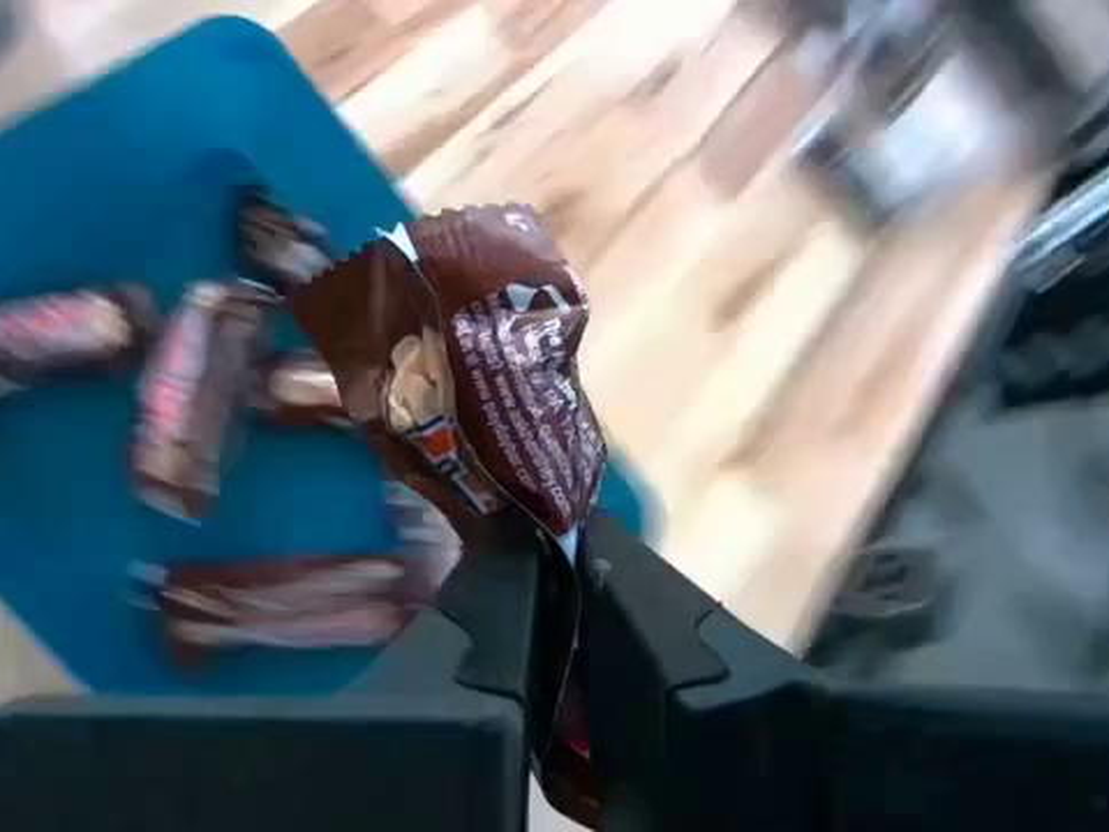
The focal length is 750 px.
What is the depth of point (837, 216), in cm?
46.9
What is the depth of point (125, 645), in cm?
27.6
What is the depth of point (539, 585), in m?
0.08
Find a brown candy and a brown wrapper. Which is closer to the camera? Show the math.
Brown candy: pixel (197, 380), depth ≈ 26.6 cm
Brown wrapper: pixel (444, 315), depth ≈ 9.3 cm
Compare the depths: 9.3 < 26.6
Answer: brown wrapper
